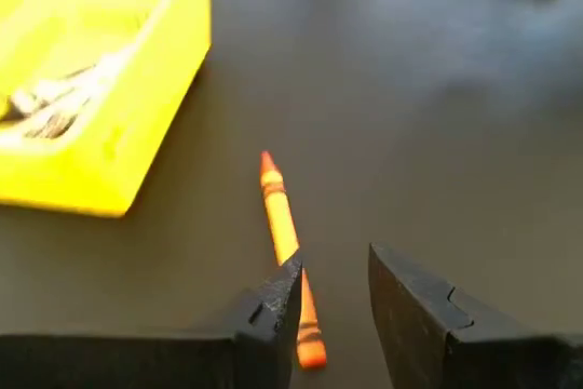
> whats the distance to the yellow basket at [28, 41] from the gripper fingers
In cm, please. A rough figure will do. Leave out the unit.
21
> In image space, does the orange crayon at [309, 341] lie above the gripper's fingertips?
No
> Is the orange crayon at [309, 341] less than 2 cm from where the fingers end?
No
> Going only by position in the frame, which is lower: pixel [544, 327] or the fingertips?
Pixel [544, 327]
